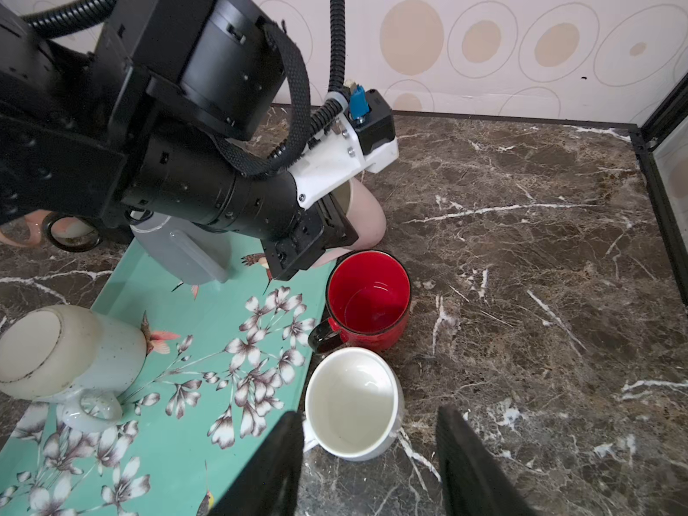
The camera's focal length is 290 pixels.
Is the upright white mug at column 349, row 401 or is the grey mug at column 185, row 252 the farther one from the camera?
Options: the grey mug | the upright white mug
the grey mug
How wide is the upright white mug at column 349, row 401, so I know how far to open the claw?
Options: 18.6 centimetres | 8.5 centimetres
8.5 centimetres
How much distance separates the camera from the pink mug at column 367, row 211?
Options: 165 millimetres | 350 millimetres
350 millimetres
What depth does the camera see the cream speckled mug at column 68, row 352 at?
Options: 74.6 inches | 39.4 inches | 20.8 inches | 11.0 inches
11.0 inches
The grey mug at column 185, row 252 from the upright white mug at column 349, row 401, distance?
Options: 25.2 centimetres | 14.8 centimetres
25.2 centimetres
